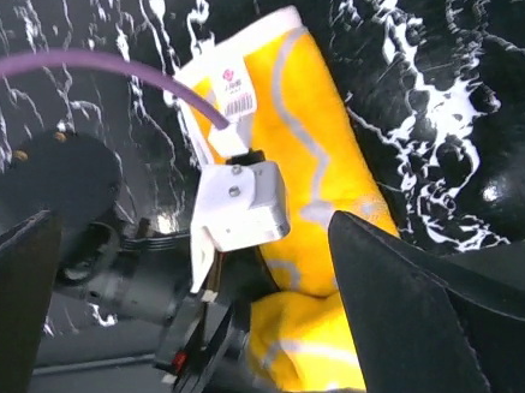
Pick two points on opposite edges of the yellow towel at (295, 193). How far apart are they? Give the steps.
Physical size: about 26.1 cm
Edges: (252, 25), (346, 386)
Apparent size = sqrt((346 - 252)^2 + (386 - 25)^2) = 373 px
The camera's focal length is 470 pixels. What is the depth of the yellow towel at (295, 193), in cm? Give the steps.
Depth = focal length * physical size / apparent size = 470 * 26.1 / 373 = 32.9 cm
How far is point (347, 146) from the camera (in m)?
0.322
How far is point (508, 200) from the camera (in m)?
0.286
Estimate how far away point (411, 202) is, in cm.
31.4
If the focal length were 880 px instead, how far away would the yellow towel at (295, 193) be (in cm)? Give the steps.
Depth = focal length * physical size / apparent size = 880 * 26.1 / 373 = 61.6 cm
